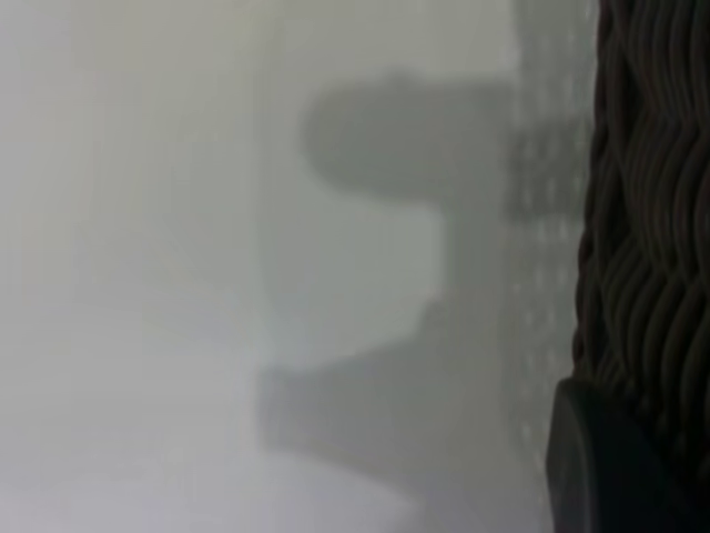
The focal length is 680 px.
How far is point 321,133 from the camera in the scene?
0.193m

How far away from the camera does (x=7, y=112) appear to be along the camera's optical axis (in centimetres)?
20.3

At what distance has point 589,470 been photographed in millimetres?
97

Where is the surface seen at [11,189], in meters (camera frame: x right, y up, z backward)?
(-0.106, 0.026, -0.207)

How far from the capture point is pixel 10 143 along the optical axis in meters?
0.205

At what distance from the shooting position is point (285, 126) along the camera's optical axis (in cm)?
19.4

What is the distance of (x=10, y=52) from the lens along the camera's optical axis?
7.90 inches

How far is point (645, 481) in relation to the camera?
9.3 centimetres

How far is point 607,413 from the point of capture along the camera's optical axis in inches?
4.39

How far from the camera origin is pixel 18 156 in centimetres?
20.5

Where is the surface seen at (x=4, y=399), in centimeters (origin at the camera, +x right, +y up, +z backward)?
(-11.1, -3.9, -21.3)
